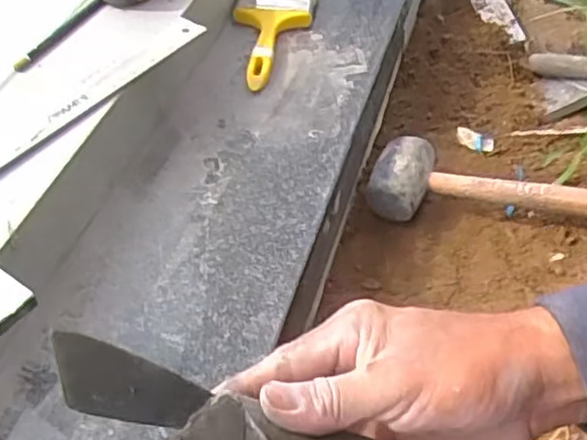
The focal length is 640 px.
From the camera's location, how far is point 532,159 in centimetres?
78.0

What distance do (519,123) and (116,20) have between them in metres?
0.51

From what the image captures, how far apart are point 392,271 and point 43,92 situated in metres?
0.38

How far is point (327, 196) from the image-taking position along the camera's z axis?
62.2 centimetres

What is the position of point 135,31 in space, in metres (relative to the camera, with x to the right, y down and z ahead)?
(-0.165, -0.197, 0.678)

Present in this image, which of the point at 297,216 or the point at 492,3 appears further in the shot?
the point at 492,3

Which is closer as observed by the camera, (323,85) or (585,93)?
(323,85)

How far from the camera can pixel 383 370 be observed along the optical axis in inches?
10.21

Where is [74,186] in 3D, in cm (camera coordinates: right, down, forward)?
(-18.9, -2.9, 56.2)

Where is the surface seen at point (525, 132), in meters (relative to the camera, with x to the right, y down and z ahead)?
(0.297, -0.112, 0.818)

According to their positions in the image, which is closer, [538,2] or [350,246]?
[350,246]

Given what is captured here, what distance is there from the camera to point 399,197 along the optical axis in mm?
684

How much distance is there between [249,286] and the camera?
1.808 ft

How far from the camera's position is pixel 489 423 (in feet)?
0.85

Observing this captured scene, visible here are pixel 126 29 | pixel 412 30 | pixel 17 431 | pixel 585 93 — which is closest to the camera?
pixel 17 431

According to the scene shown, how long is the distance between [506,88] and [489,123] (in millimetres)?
78

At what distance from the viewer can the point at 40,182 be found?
0.54 metres

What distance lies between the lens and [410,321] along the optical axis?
0.28 metres

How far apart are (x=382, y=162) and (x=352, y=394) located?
484mm

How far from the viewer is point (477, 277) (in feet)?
2.19

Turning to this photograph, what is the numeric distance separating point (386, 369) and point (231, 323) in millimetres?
284

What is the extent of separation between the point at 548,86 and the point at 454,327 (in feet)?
2.28

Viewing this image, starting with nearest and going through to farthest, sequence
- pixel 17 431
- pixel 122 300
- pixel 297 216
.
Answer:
pixel 17 431
pixel 122 300
pixel 297 216
